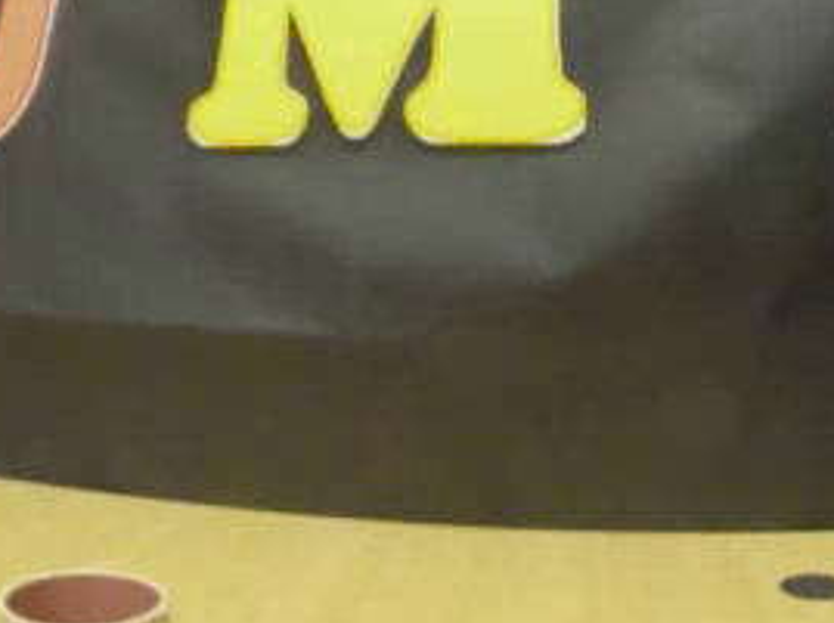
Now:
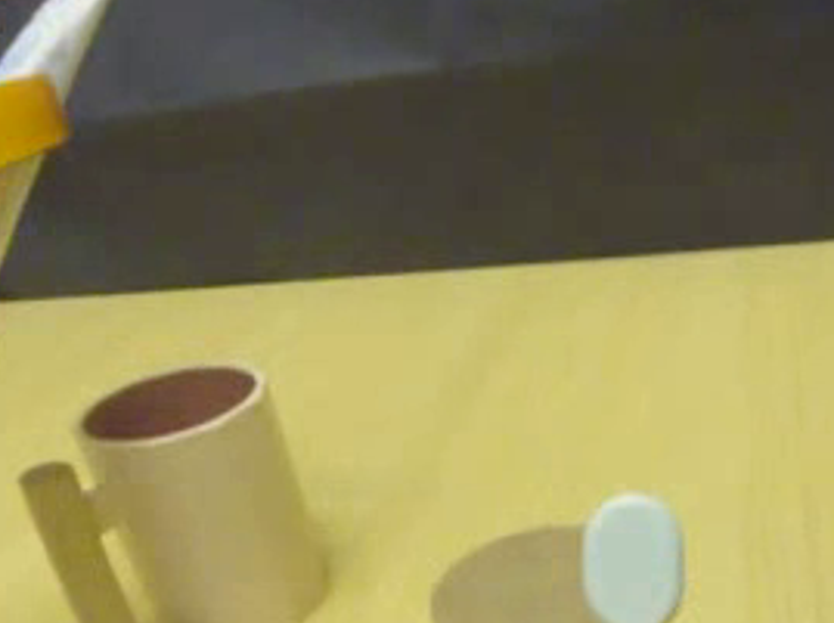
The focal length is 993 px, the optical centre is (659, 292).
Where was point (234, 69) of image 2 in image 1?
[142, 296]
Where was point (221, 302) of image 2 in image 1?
[103, 504]
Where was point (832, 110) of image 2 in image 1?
[678, 411]
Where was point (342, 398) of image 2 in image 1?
[219, 612]
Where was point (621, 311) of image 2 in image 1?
[466, 576]
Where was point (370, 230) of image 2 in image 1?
[242, 466]
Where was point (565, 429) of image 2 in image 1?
out of view
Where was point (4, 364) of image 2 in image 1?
out of view
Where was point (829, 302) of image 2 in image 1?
[654, 585]
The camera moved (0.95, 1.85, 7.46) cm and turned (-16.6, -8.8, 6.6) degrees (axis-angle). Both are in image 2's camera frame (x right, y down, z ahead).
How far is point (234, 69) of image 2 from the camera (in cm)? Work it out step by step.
In image 1: (142, 296)
Lens distortion: too large to triangulate
Estimated depth ≈ 71.5 cm
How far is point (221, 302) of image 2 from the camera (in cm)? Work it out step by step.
In image 1: (103, 504)
Lens distortion: too large to triangulate
Estimated depth ≈ 75.0 cm
